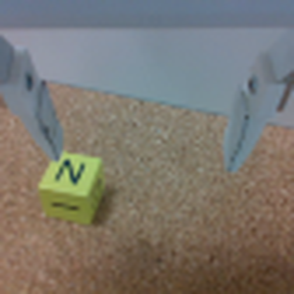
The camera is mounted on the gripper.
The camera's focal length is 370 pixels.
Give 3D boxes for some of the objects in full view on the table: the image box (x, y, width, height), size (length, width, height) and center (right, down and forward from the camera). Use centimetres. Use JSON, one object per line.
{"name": "yellow letter cube", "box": [38, 150, 67, 74], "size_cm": [6.7, 3.8, 3.5], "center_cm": [-5.0, 1.9, 27.6]}

